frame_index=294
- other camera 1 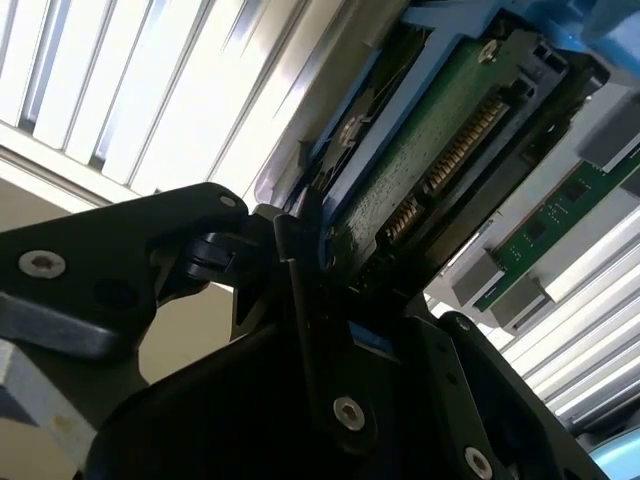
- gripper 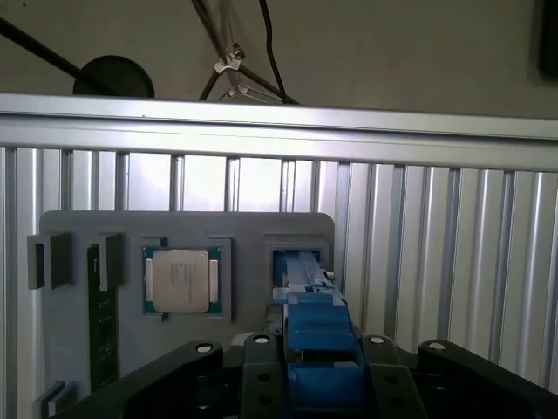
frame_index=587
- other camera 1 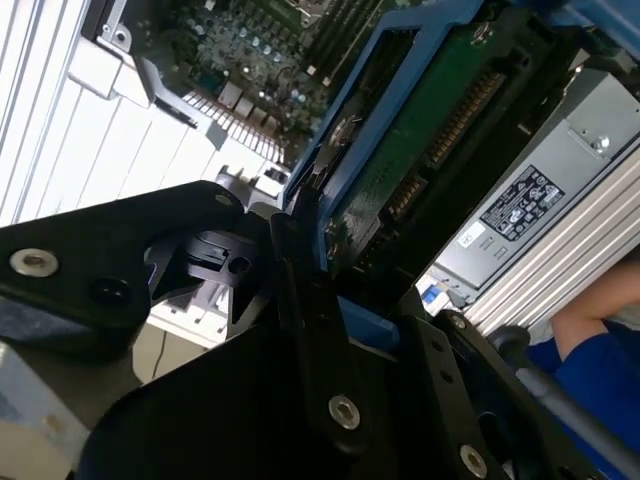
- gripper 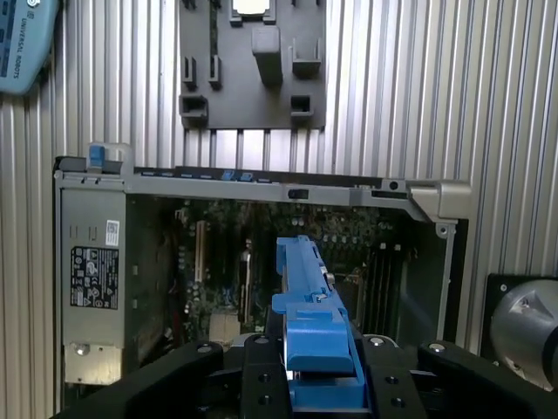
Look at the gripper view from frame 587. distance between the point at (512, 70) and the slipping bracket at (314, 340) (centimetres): 55.4
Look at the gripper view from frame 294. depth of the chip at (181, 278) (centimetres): 22.9
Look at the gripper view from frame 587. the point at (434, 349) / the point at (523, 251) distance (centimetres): 50.9
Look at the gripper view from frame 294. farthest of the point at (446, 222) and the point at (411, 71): point at (411, 71)
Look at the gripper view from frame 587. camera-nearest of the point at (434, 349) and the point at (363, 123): point at (434, 349)
